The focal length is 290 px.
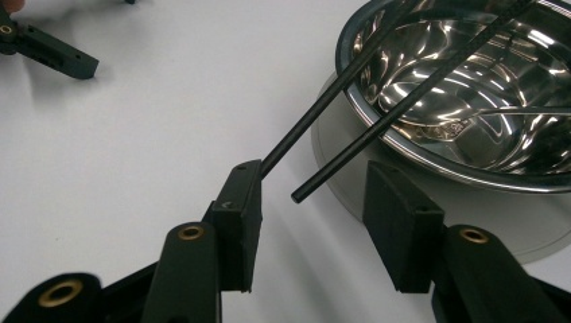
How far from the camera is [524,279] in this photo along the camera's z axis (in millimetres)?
52

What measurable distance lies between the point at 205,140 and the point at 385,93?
4.55 inches

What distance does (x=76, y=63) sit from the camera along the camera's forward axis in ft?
0.66

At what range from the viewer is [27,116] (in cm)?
20.4

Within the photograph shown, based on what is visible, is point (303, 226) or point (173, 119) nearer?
point (303, 226)

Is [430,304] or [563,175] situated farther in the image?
[430,304]

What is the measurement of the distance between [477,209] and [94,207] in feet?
0.68

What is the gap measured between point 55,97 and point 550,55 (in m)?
0.32

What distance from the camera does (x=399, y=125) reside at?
172mm

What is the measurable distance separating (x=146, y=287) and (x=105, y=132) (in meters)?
0.16

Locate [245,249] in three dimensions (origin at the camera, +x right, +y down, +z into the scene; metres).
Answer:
(-0.010, 0.021, 0.071)

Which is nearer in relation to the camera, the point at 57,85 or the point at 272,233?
the point at 272,233

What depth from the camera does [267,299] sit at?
0.451 ft

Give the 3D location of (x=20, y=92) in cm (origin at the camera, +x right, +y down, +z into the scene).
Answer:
(-19.7, -5.2, 21.7)

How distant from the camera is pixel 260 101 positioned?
0.20m

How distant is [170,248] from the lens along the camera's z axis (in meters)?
0.06

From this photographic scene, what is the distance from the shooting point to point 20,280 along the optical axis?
5.79 inches

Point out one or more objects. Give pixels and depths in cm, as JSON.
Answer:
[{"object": "shiny steel bowl", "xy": [465, 94], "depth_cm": 17.8}]
